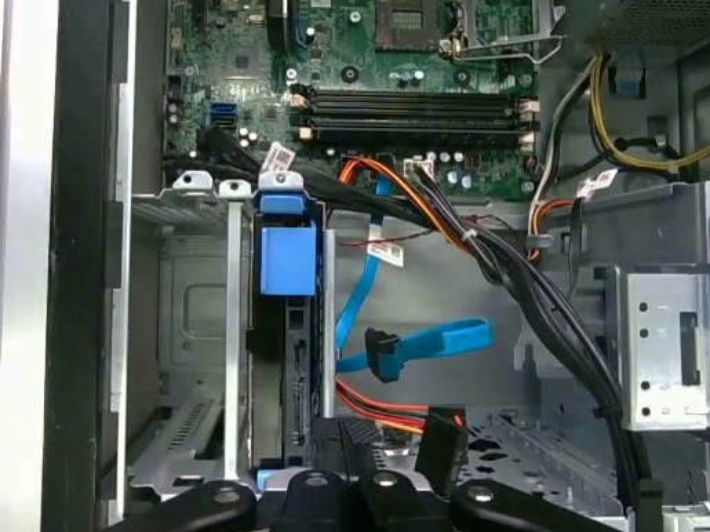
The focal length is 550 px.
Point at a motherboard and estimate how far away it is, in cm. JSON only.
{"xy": [343, 26], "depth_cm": 36.3}
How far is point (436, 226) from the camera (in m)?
0.304
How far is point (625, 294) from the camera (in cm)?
21.3
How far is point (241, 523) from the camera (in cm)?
10.4
